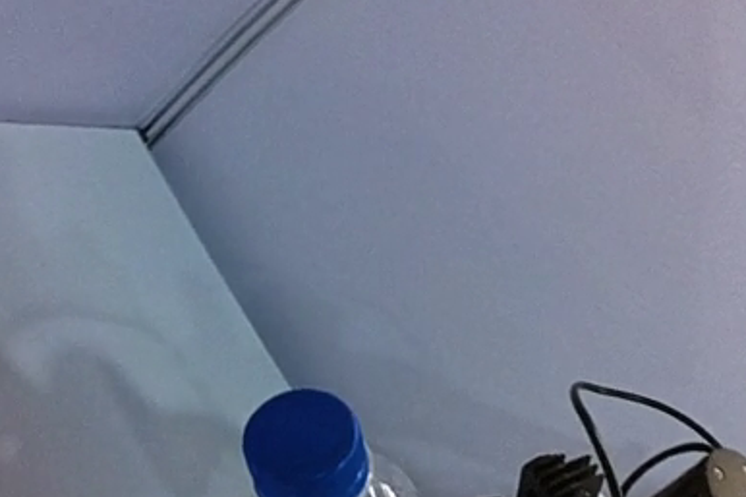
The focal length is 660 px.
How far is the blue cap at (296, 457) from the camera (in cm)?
15.7
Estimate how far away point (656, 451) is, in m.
0.692
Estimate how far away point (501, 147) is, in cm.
72.2
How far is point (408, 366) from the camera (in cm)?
79.8
